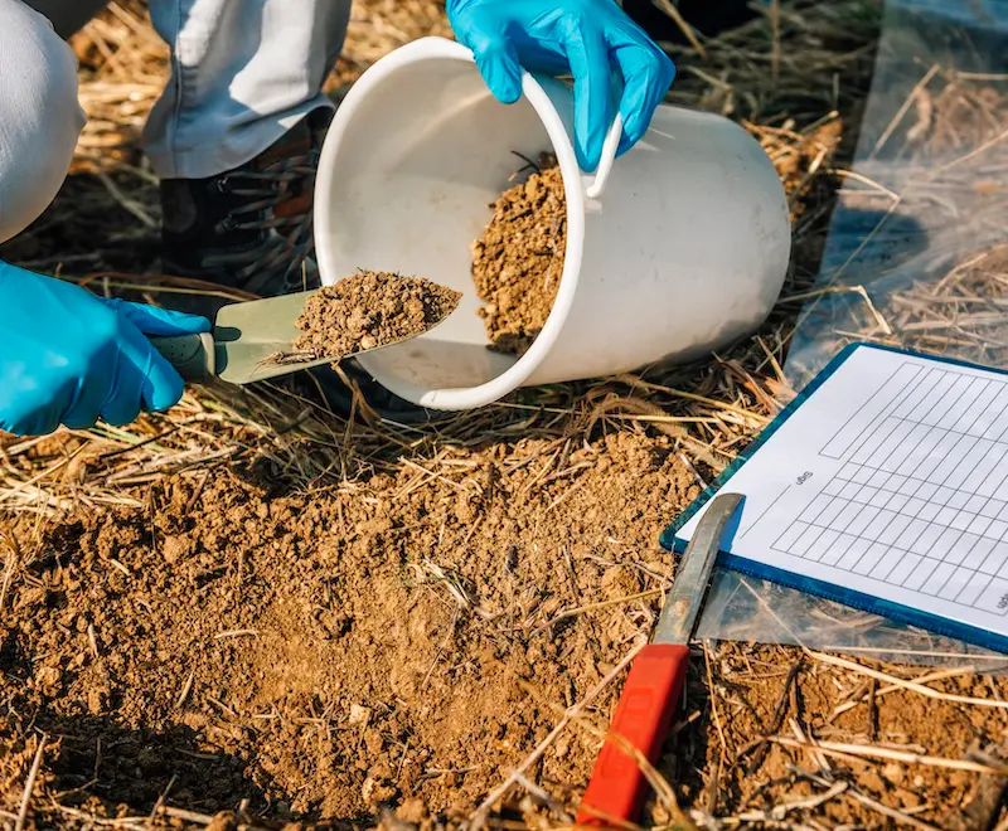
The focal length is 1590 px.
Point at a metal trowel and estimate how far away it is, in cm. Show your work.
Pixel: (248, 344)
Opposite edges: (163, 354), (445, 316)
Span in the image = √((445 − 163)² + (354 − 316)²) = 285 px
Real span ≈ 20.6 cm
Depth = focal length × real span / span in the image = 1590 × 20.6 / 285 = 114.9 cm
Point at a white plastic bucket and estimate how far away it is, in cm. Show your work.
Pixel: (621, 238)
Opposite edges: (319, 178), (784, 272)
Span in the image = √((784 − 319)² + (272 − 178)²) = 474 px
Real span ≈ 36.3 cm
Depth = focal length × real span / span in the image = 1590 × 36.3 / 474 = 121.8 cm
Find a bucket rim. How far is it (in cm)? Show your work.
Pixel: (571, 238)
Opposite edges: (407, 44), (510, 392)
Span in the image = √((510 − 407)² + (392 − 44)²) = 363 px
Real span ≈ 26.1 cm
Depth = focal length × real span / span in the image = 1590 × 26.1 / 363 = 114.3 cm
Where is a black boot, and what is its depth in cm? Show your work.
Pixel: (262, 244)
Opposite edges: (217, 176), (396, 421)
Span in the image = √((396 − 217)² + (421 − 176)²) = 303 px
Real span ≈ 26.2 cm
Depth = focal length × real span / span in the image = 1590 × 26.2 / 303 = 137.5 cm
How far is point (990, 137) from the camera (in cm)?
143.4
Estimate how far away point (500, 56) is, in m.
1.105
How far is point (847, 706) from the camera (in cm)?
99.1
